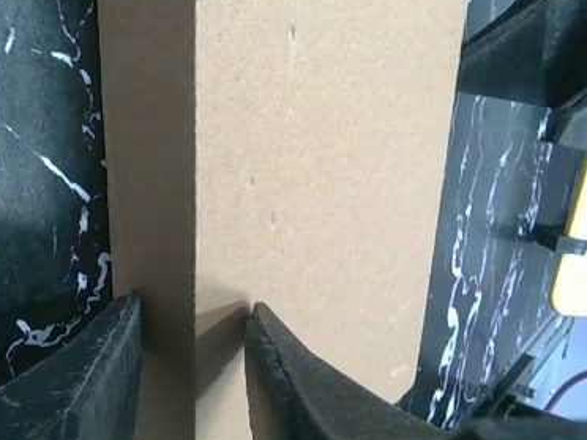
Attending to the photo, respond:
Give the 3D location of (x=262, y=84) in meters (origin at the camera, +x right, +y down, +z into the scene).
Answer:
(-0.007, -0.029, 0.132)

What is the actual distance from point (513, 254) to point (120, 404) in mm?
432

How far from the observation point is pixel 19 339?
12.9 centimetres

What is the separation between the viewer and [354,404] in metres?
0.086

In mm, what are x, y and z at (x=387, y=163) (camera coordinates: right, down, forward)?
(27, -17, 191)

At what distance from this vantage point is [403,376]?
245 millimetres

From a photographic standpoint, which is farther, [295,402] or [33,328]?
[33,328]

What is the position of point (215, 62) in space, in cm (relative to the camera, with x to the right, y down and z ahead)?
(-1.5, -3.0, 11.8)

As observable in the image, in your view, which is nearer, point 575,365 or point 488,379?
point 488,379

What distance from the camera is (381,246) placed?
0.201 m

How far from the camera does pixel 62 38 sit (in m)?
0.123

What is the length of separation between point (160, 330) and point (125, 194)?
32 millimetres

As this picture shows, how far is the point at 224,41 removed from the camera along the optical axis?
0.120 meters

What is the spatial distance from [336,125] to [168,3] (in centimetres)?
6.0

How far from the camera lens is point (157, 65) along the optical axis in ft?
0.390

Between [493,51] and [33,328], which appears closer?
[33,328]

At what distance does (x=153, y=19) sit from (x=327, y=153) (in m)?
0.060

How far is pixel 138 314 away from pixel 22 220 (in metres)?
0.033

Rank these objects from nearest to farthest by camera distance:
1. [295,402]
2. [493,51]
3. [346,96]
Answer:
[295,402]
[346,96]
[493,51]

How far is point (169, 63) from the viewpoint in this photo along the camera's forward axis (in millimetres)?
117

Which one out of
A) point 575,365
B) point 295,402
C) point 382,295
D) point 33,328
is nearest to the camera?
point 295,402

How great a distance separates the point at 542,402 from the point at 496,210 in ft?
1.508

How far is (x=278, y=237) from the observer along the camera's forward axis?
0.150 m
